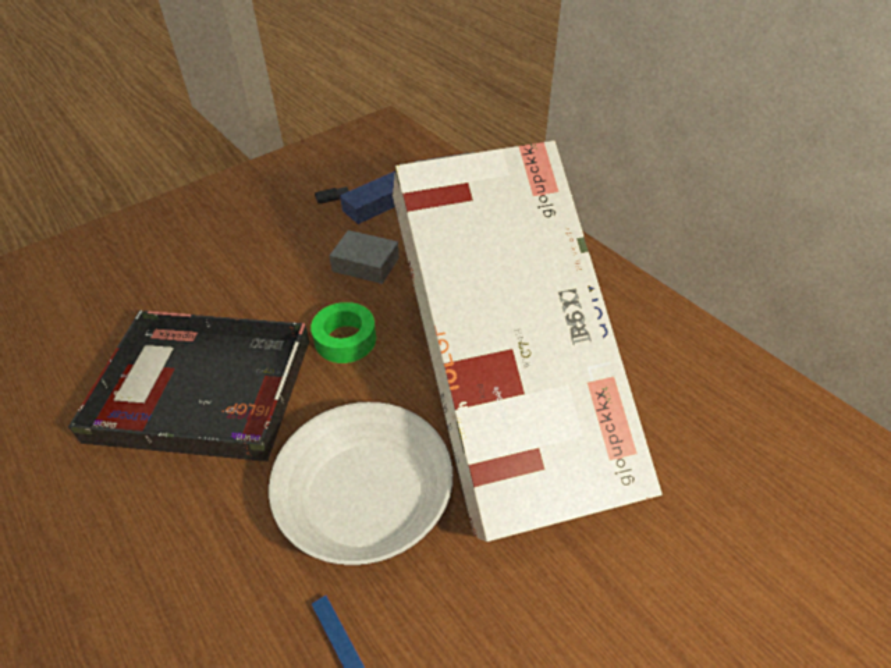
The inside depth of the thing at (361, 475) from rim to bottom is 2.3 centimeters.
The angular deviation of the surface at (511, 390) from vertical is 60°.
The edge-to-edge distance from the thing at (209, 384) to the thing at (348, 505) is 2.2 centimeters.
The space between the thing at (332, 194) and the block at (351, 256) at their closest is 7.8 centimeters.
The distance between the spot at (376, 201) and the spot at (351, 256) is 9.2 centimeters.
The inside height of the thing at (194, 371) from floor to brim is 2.0 centimeters.
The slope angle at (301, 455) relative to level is 50°.
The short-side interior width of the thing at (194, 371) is 11.4 centimeters.
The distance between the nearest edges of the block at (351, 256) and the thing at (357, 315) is 4.7 centimeters.
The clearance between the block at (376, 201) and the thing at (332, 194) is 1.6 centimeters.
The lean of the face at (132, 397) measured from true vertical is 90°.
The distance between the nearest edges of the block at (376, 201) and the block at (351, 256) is 3.5 centimeters.
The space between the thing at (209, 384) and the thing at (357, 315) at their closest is 0.4 centimeters.
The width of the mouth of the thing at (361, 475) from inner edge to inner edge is 11.5 centimeters.
